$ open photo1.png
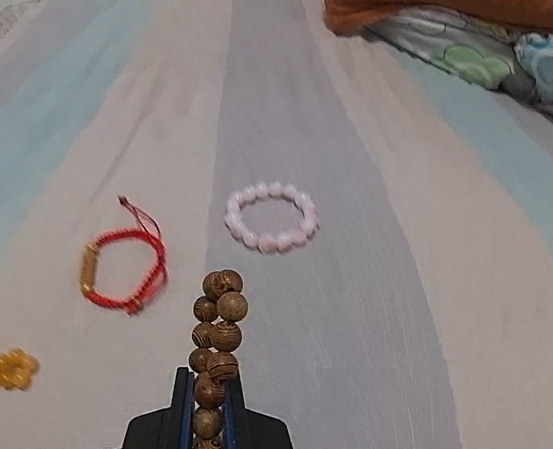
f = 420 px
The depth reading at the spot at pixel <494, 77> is 64.9cm.
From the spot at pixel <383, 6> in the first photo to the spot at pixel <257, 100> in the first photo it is 38.9cm.
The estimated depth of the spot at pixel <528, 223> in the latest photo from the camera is 35.6cm.
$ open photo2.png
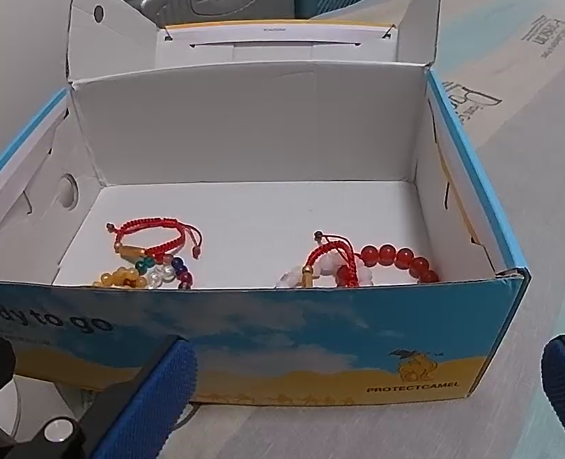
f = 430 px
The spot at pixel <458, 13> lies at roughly 89.5cm from the camera.
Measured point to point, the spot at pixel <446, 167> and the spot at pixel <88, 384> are 28.3cm apart.
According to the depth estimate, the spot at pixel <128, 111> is 37.6cm from the camera.
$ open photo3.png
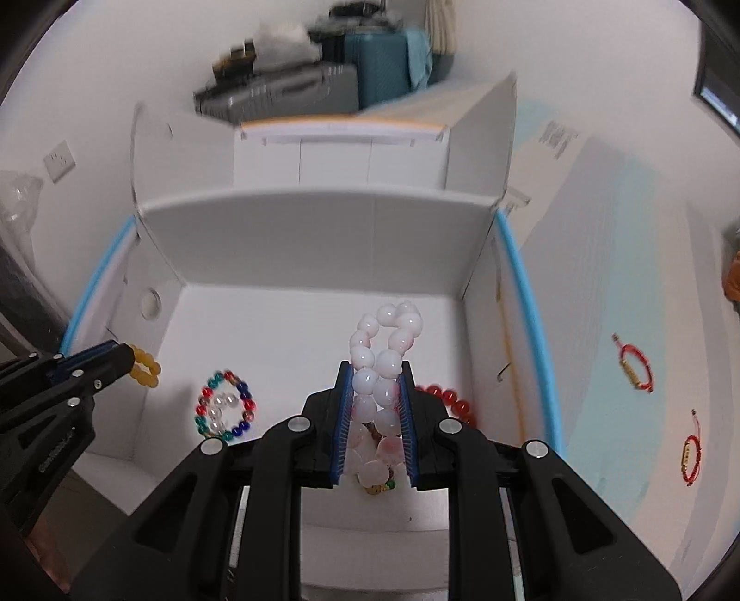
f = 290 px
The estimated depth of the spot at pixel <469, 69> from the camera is 83.8cm.
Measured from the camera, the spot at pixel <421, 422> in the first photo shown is 20.6cm away.
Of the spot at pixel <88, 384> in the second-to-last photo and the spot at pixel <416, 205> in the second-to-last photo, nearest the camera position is the spot at pixel <88, 384> in the second-to-last photo.
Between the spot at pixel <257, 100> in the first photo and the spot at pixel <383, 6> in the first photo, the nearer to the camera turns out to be the spot at pixel <257, 100> in the first photo.
